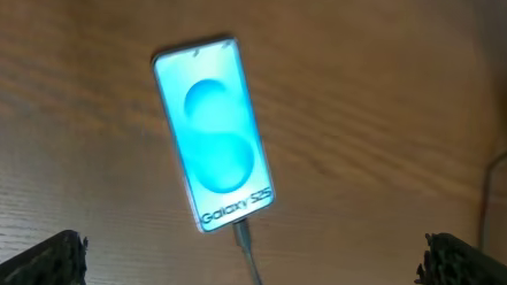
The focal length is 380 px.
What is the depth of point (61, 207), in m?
0.259
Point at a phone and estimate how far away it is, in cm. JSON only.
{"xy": [198, 68], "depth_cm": 28.7}
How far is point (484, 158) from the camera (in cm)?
48.1
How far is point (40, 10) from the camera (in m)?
0.244
